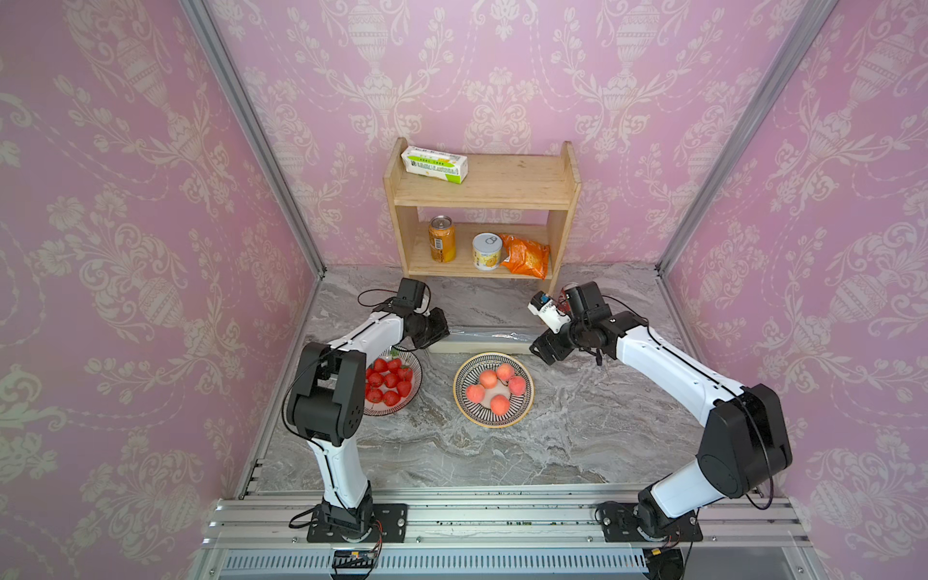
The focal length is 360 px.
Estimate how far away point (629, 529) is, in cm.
73.8
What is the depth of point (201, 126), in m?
0.737
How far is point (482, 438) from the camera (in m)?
0.872
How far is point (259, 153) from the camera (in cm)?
91.5
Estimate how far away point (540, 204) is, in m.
0.757
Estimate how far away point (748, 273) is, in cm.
90.3
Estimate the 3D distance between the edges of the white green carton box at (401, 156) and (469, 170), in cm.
15.5
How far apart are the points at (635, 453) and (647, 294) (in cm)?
52.5
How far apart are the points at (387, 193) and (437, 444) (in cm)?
58.6
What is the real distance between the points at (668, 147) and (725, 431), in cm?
78.2
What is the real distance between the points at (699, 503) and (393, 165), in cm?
81.9
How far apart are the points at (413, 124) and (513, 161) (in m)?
0.264
